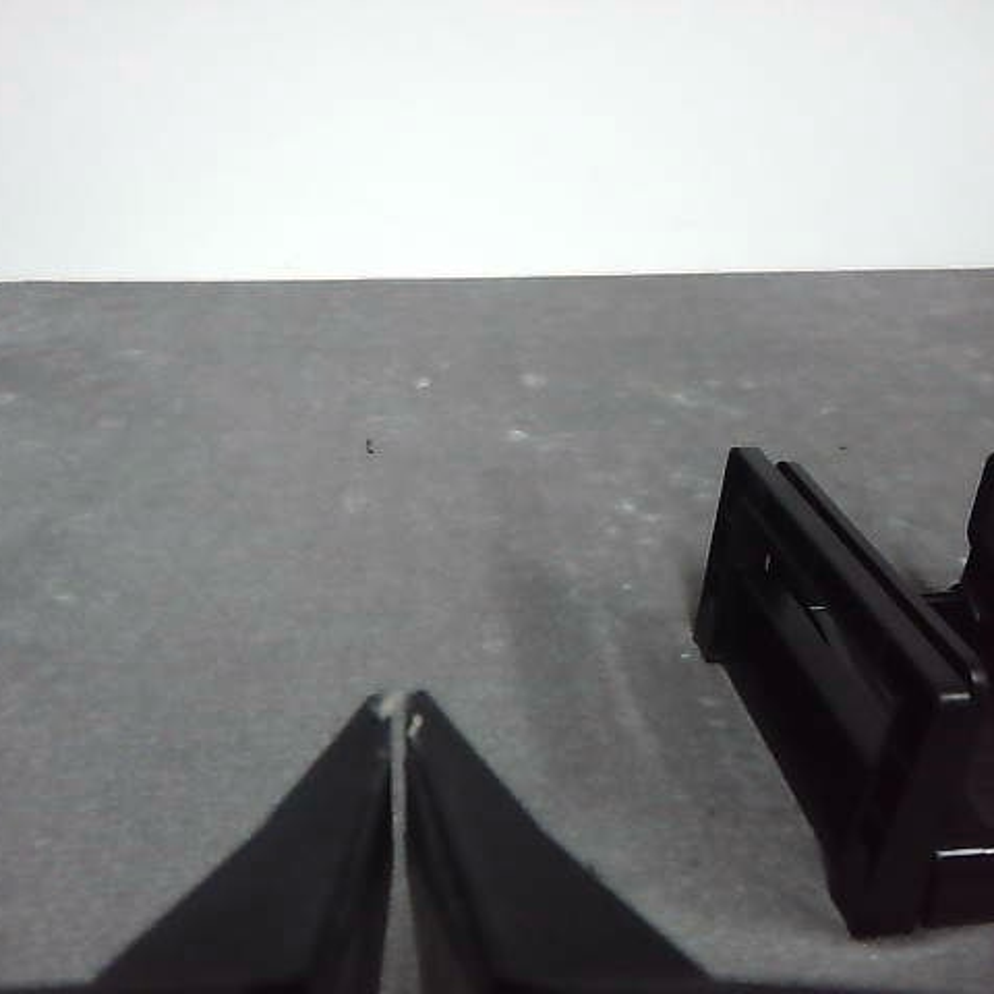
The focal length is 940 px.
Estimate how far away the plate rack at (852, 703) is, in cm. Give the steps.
True size ~ 10.0 cm
Edge pixels: (869, 541), (869, 939)
Size in pixels = 939 - 541 = 398 px
Distance from the camera = focal length * true size / size in pixels = 940 * 10.0 / 398 = 23.6 cm
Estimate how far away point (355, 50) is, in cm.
64.6
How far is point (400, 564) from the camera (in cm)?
38.5
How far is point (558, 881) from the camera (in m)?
0.078
